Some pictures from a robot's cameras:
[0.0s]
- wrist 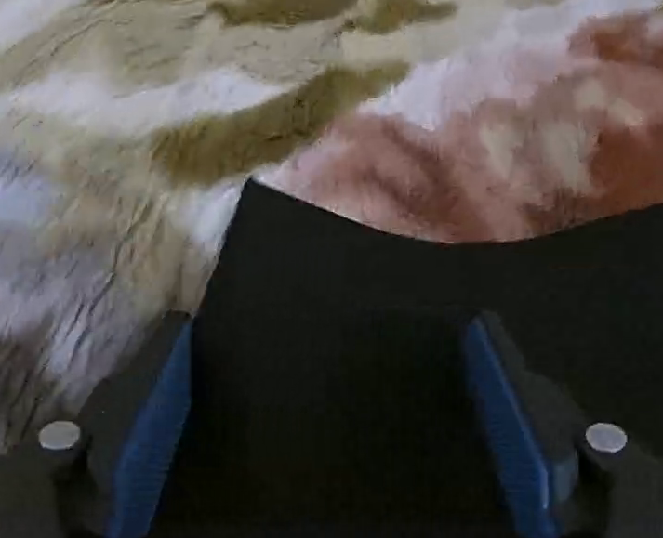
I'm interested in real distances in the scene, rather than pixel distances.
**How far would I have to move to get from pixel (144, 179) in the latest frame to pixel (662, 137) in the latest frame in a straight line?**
0.152 meters.

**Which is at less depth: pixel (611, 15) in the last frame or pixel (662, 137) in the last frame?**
Pixel (662, 137) in the last frame.

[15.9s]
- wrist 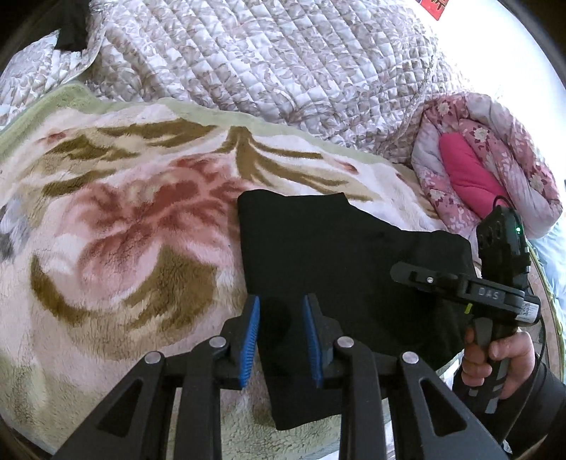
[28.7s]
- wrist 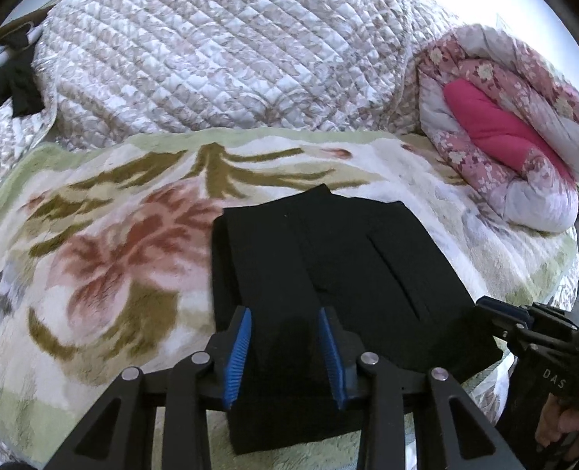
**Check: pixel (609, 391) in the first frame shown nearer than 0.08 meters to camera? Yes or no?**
No.

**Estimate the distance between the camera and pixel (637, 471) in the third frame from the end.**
0.068 meters.

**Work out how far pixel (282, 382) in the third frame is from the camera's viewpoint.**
0.117 meters.

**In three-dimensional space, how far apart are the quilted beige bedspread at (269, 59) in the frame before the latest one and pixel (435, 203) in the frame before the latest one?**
0.511 meters.

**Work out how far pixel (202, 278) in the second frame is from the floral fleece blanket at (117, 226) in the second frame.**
0.100 meters.

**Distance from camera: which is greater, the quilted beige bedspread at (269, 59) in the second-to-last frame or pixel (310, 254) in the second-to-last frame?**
The quilted beige bedspread at (269, 59) in the second-to-last frame.

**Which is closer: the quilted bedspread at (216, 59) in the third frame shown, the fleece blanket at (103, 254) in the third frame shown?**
The fleece blanket.

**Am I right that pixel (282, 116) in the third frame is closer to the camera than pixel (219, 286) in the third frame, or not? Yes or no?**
No.

